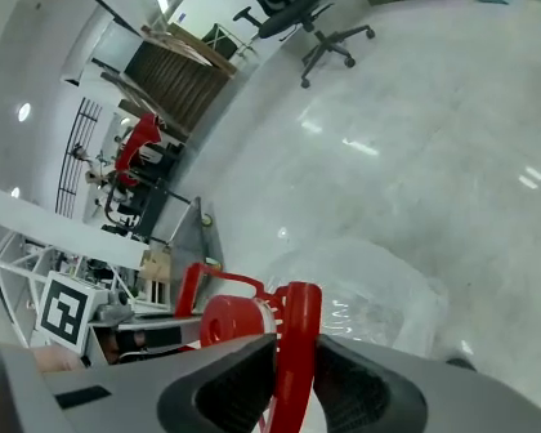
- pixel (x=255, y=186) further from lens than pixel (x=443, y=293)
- yes
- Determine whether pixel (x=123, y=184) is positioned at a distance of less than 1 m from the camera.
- no
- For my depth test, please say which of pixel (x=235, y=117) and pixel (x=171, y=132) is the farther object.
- pixel (x=171, y=132)
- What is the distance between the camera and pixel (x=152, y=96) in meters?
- 3.95 m
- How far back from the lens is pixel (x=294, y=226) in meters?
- 0.88 m
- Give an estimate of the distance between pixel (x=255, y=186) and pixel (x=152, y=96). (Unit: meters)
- 4.55 m
